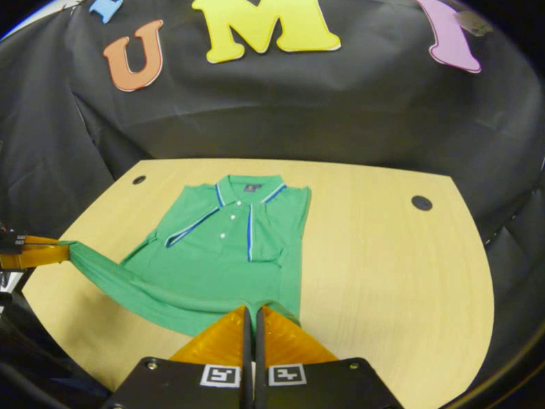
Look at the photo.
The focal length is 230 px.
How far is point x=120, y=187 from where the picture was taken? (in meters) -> 0.663 m
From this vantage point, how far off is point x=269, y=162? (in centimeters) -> 65.3 cm
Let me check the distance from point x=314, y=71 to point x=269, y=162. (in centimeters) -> 33.0 cm
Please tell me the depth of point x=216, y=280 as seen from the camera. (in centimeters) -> 34.7 cm
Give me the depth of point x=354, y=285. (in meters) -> 0.311 m
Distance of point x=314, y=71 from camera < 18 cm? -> nope
